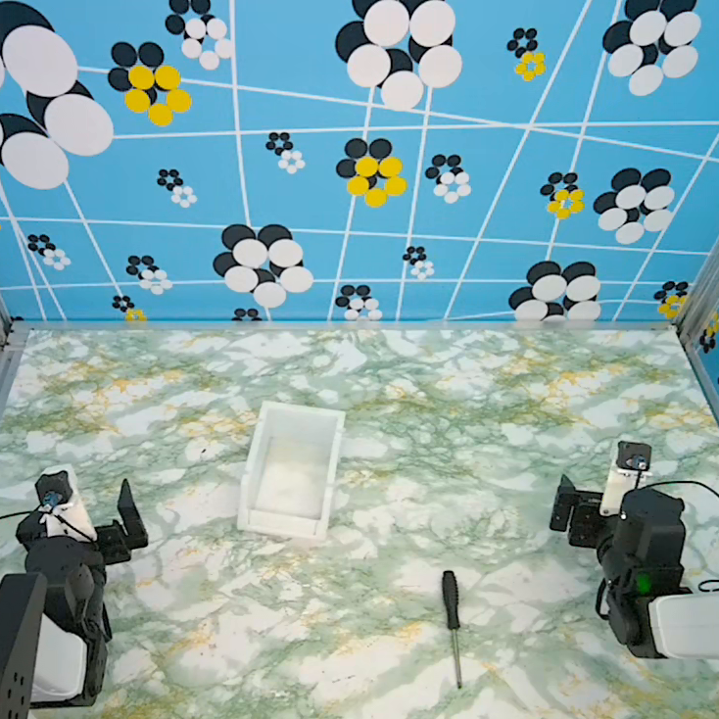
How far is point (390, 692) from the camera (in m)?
0.853
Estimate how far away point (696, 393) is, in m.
1.140
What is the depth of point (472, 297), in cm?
122.6
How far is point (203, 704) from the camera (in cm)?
84.3
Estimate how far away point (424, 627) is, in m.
0.898
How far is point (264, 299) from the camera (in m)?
1.228
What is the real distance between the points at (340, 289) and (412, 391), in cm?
21.8
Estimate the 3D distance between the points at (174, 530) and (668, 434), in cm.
74.0
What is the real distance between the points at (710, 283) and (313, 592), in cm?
80.5
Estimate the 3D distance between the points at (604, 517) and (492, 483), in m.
0.205
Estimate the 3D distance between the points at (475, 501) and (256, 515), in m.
0.310
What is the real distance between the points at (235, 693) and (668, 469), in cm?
68.4
